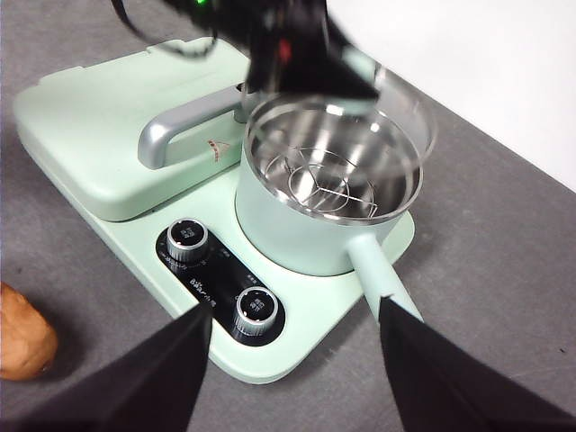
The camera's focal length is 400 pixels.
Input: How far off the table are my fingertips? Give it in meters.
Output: 0.252
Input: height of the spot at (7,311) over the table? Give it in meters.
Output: 0.047
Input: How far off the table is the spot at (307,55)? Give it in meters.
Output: 0.206
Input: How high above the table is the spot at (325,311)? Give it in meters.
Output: 0.054
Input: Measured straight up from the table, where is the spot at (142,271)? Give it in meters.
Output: 0.055
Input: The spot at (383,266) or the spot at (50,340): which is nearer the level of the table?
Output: spot at (50,340)
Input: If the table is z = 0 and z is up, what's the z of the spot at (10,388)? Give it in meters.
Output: 0.000
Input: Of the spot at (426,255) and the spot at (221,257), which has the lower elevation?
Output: spot at (426,255)
